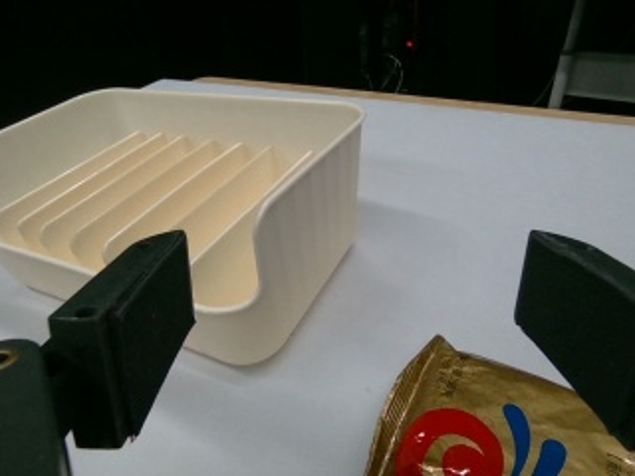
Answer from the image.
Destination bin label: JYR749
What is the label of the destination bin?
The destination bin label is JYR749.

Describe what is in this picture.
Two black gripper jaws are open above a pale tabletop, with a cream plastic container with dividers on the left and a shiny gold packet with red and blue markings at the lower right.

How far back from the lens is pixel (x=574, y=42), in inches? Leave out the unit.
54.2

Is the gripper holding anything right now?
No, its jaws are open with nothing held between them.

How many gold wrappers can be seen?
Just one.

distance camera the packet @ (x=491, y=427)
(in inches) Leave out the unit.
6.2

